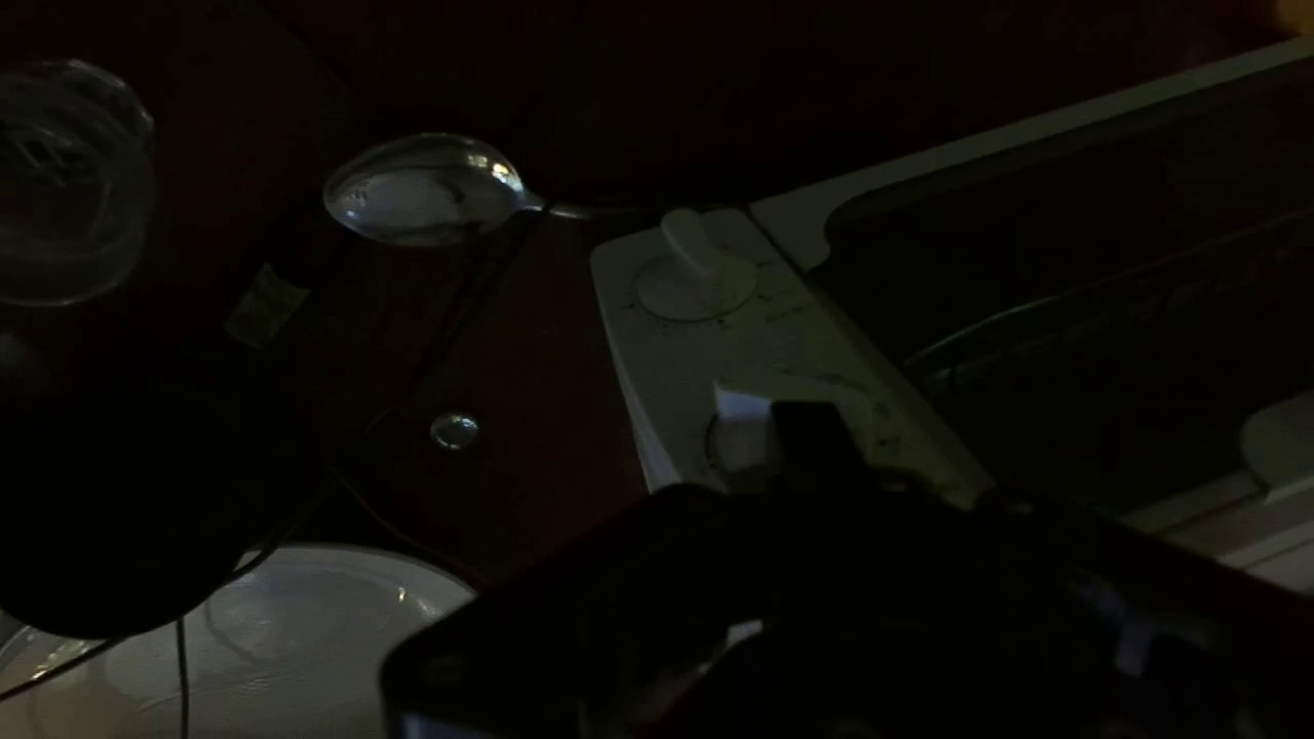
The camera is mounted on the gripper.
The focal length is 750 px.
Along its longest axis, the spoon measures 2.3 inches.
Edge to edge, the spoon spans 1.6 inches.
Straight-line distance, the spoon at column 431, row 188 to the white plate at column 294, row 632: 9.5 inches.
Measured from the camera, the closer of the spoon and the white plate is the spoon.
